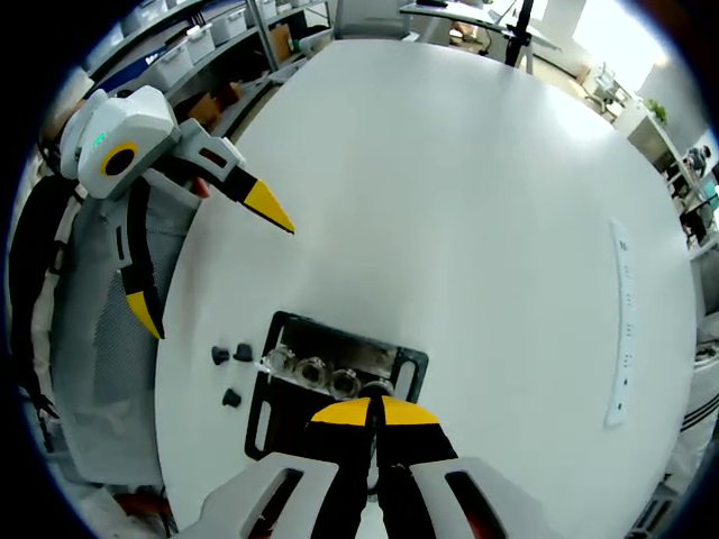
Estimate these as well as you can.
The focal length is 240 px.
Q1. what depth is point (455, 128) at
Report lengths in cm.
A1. 25.4 centimeters from the camera.

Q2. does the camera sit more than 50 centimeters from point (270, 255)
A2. No

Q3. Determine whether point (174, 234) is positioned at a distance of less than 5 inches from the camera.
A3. No

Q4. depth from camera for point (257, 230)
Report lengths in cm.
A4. Point (257, 230) sits about 22.7 centimeters away.

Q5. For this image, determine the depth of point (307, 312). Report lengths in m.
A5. Depth: 0.205 meters.

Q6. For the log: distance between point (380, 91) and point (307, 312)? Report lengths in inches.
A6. Roughly 13.4 inches in a straight line.

